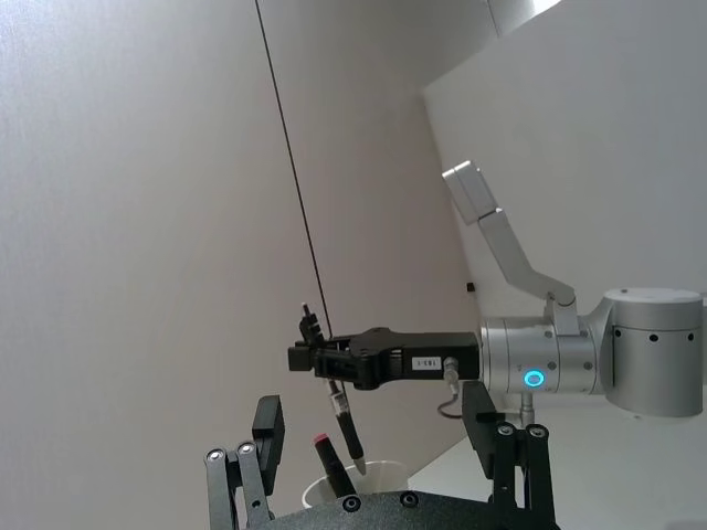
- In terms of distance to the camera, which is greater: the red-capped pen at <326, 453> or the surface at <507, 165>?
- The surface at <507, 165>.
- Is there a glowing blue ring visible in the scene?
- Yes, there is.
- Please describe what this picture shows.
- A silver robotic arm with a black gripper holds a slender, pen-like object near a white container in which a dark, red-tipped object stands.
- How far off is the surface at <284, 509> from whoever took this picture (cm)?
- 47.6 cm.
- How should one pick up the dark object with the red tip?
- Grip its exposed upper end and lift gently along its length.
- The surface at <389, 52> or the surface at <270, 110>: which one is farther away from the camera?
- The surface at <389, 52>.
